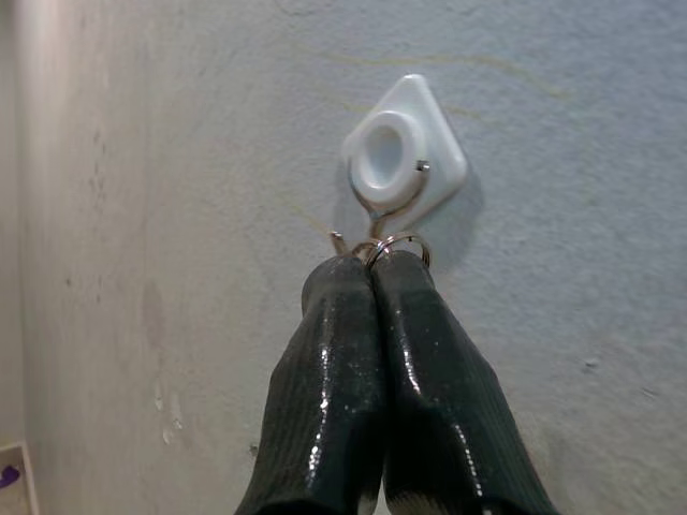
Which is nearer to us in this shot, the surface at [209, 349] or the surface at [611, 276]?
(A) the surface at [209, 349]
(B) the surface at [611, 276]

(B)

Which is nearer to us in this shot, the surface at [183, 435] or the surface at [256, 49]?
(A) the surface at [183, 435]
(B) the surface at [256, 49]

(B)

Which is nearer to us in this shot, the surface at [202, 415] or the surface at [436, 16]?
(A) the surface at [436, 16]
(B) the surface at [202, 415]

(A)

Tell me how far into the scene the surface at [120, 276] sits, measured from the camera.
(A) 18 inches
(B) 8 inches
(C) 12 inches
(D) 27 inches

(A)

